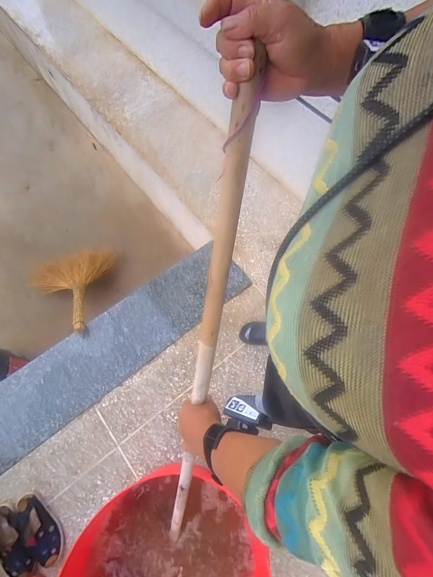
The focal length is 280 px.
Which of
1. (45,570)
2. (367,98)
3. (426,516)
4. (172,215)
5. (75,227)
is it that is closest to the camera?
(426,516)

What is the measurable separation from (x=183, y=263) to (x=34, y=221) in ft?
4.42

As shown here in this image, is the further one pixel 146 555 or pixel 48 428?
pixel 48 428

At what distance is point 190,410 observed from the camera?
46.9cm

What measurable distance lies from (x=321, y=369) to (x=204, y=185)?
57.94 inches

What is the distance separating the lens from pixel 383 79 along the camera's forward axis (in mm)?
155

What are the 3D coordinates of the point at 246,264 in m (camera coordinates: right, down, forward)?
(0.143, -0.114, 1.331)

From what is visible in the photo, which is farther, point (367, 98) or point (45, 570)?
point (45, 570)

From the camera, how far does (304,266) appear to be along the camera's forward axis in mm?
165

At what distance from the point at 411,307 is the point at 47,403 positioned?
130.1 cm

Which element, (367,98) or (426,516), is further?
(367,98)

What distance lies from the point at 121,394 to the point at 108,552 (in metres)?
0.47

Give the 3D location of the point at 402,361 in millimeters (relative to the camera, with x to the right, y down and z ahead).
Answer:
(79, 31, 118)

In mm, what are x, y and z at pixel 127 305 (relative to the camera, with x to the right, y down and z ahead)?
(-393, 74, 1235)

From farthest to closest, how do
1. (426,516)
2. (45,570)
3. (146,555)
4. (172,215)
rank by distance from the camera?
(172,215) → (45,570) → (146,555) → (426,516)

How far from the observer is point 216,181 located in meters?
1.48

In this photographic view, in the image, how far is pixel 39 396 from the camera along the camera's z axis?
109.9 cm

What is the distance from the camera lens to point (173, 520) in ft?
2.26

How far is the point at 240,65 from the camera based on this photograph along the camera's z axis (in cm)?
25.8

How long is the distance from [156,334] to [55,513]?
685 mm

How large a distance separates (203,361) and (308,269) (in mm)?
307

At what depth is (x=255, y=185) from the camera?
150.6 cm

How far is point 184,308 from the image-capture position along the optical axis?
124.8 cm
